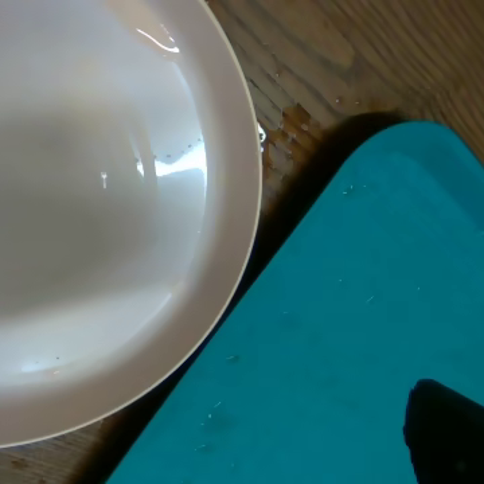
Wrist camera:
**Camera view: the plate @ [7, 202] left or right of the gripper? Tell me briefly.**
Left, no doubt.

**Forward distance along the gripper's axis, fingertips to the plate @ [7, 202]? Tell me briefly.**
About 8.6 cm along the axis.

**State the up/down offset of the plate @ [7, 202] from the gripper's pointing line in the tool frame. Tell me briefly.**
1.3 cm up in the wrist view.

